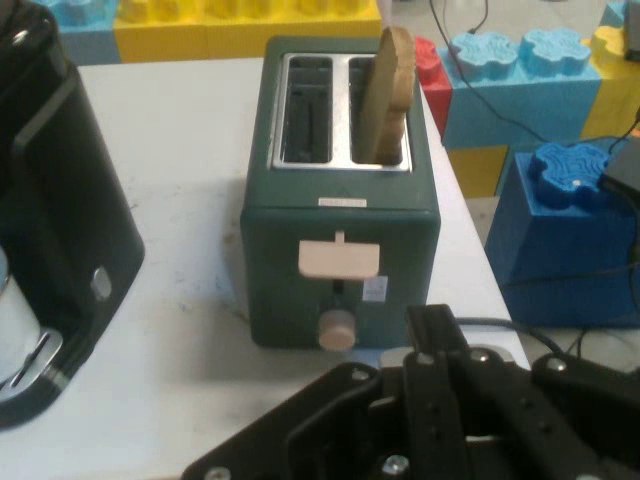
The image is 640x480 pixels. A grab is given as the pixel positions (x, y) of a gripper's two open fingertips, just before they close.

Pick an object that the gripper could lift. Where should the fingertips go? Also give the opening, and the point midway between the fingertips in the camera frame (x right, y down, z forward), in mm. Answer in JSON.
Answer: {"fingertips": [[365, 84], [425, 86]], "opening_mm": 43, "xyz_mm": [53, -109, 428]}

